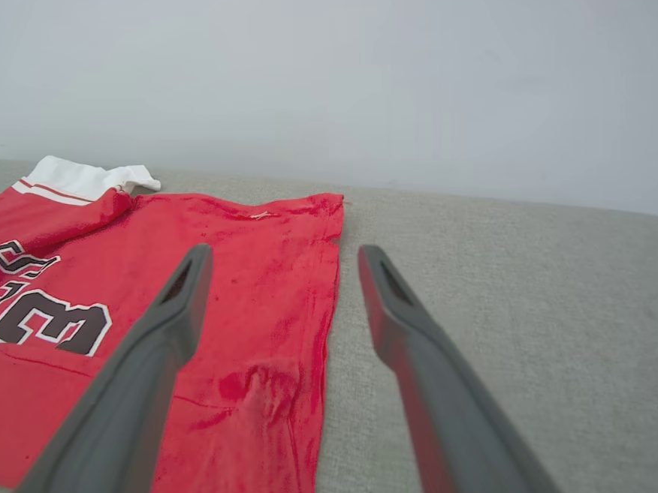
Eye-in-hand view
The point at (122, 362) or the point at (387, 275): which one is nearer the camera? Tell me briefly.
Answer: The point at (122, 362) is nearer.
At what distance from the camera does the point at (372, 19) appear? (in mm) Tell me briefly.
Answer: Estimated at 441 millimetres.
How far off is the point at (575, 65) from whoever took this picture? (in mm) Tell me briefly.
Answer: 451 millimetres.
